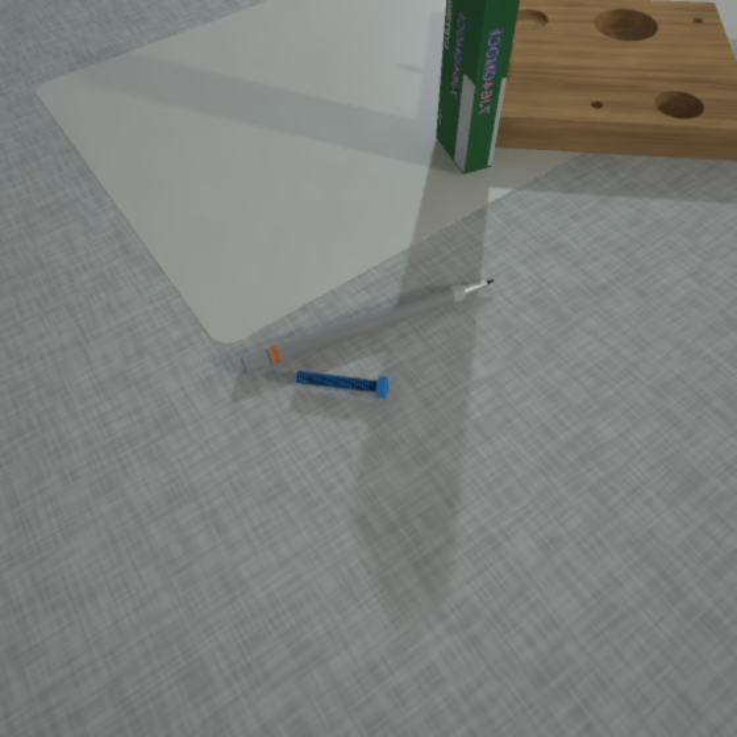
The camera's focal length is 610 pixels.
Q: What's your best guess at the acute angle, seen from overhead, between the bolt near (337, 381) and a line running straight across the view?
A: Approximately 9°.
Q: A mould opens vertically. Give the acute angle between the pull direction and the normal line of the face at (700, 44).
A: Approximately 0°.
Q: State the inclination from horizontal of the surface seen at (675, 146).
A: Approximately 90°.
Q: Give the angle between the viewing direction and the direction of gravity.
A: Approximately 34°.
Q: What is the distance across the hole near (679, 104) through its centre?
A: Approximately 2.6cm.
